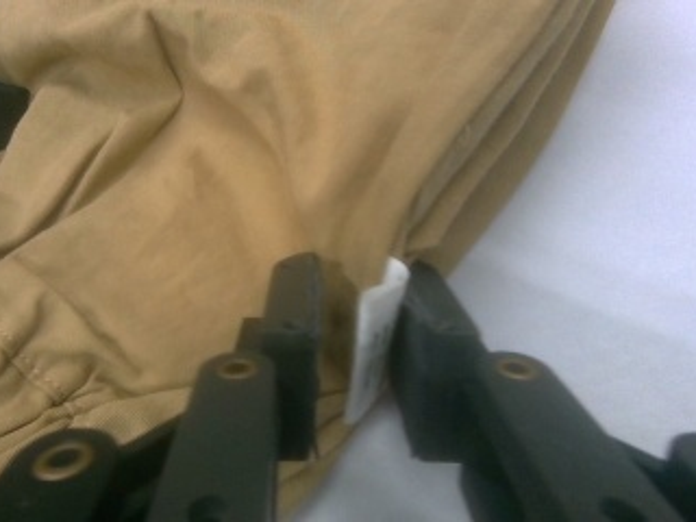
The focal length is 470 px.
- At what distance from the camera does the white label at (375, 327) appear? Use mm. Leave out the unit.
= 81
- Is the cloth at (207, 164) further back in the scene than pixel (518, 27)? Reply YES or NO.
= YES.
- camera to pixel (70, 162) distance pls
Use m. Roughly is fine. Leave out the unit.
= 0.14
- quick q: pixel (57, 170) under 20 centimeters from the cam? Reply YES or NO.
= YES.
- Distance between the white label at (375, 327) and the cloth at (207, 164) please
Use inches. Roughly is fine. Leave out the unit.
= 3
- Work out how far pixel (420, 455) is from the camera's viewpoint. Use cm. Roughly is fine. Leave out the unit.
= 7
